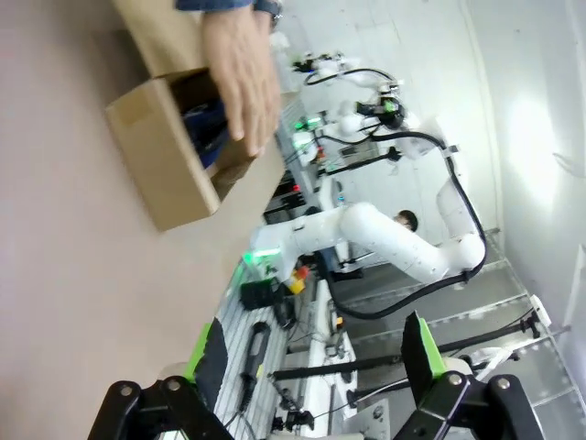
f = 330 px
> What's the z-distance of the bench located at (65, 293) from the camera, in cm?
About 25.7 centimeters from the camera.
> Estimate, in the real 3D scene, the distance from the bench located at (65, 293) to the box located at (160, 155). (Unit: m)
Around 0.194 meters.
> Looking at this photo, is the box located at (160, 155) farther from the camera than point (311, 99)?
No.
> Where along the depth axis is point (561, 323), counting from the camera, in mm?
2246 millimeters from the camera.
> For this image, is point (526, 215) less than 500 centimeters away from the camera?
Yes.
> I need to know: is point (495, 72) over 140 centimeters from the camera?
Yes.
